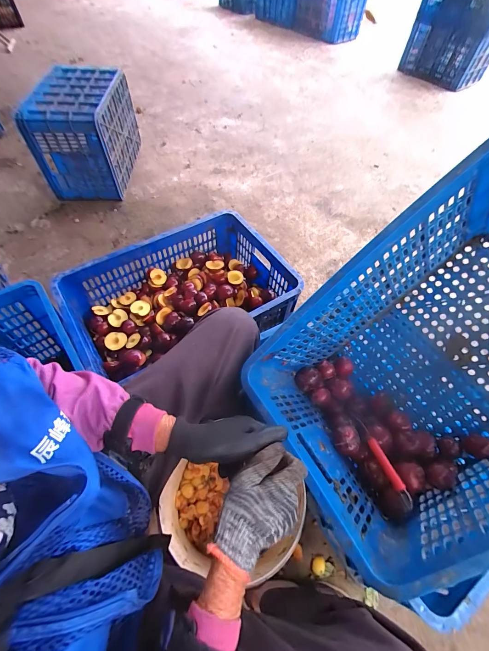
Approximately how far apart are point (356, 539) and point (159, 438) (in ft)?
1.012

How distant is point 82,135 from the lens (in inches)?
46.31

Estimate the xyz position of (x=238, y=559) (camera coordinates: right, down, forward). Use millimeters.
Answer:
(-6, 238, 304)

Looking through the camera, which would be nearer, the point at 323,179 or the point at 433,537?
the point at 433,537

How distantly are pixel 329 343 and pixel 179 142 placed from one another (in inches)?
65.43

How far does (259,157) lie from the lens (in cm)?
162.2

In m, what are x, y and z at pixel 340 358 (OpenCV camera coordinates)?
(0.228, 0.078, 0.717)

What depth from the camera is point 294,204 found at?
1417mm

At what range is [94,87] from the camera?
1309mm

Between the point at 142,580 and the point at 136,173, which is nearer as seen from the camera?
the point at 142,580

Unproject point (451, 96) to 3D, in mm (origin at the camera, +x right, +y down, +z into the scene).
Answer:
(1431, -1589, 2095)

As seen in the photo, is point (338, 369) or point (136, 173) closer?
point (338, 369)

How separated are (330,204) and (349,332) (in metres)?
0.928

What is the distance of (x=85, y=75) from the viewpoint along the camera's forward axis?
4.334 ft

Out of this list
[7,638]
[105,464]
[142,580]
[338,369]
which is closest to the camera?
[7,638]

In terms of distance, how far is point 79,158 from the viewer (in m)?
1.233

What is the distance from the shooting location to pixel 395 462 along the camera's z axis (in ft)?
1.879

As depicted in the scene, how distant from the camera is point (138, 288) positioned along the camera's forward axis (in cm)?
89.4

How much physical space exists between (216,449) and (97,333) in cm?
60.2

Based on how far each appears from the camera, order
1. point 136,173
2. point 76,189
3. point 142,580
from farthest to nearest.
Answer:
1. point 136,173
2. point 76,189
3. point 142,580

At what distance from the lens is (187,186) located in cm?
149.2

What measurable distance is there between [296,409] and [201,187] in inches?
49.80

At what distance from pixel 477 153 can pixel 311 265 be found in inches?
32.65
